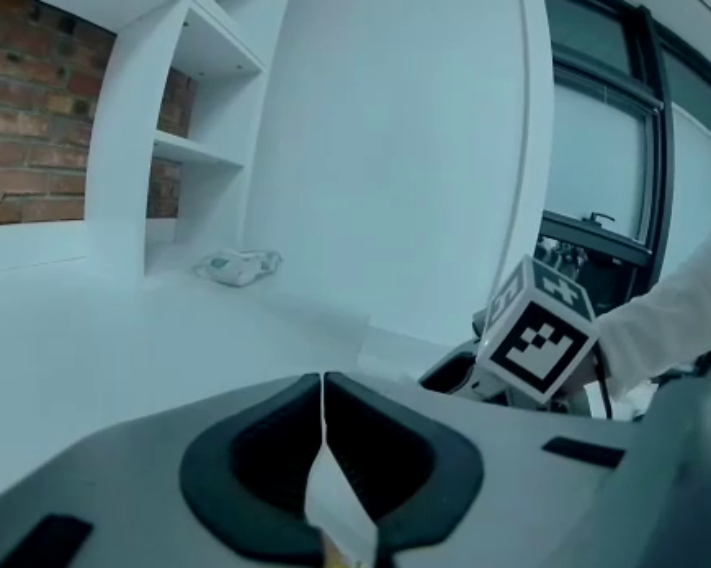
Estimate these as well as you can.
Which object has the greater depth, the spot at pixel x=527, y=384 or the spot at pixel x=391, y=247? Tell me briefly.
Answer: Farther: the spot at pixel x=391, y=247
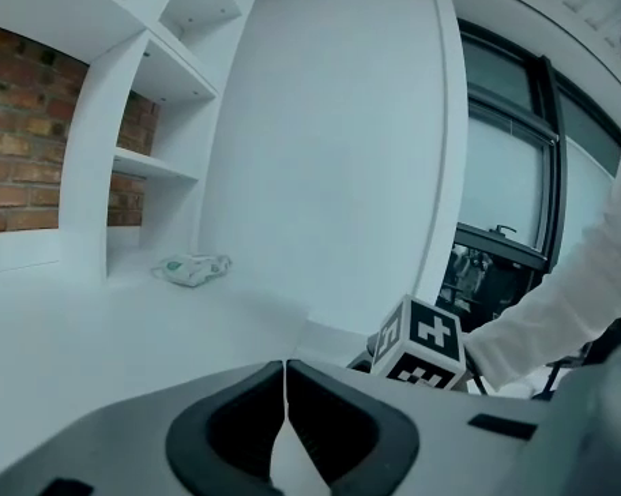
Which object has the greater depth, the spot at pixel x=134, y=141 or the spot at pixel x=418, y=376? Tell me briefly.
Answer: Farther: the spot at pixel x=134, y=141
